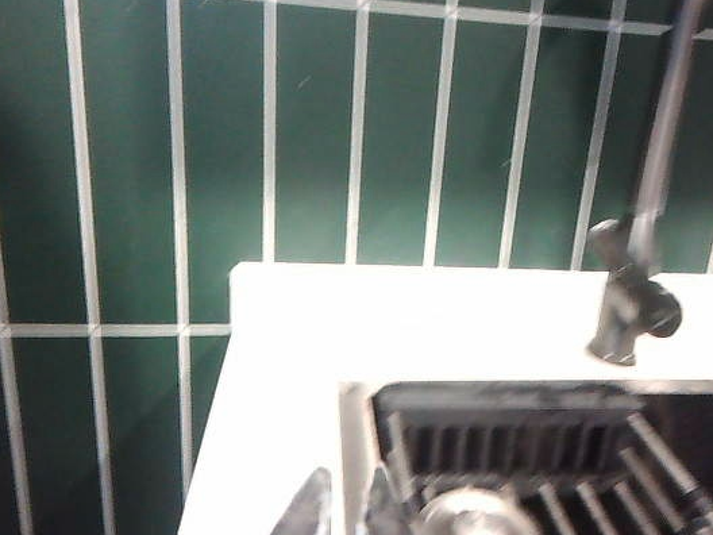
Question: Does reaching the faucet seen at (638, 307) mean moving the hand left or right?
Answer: right

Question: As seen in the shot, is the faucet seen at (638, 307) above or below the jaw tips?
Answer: above

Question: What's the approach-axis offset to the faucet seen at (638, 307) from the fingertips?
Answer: 13.5 inches

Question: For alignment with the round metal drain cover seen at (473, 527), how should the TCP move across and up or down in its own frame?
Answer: right: 2.0 inches, then down: 11.6 inches

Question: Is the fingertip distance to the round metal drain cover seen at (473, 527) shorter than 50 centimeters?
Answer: yes

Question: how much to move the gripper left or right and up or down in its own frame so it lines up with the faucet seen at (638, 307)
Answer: right: 7.4 inches, then down: 8.0 inches

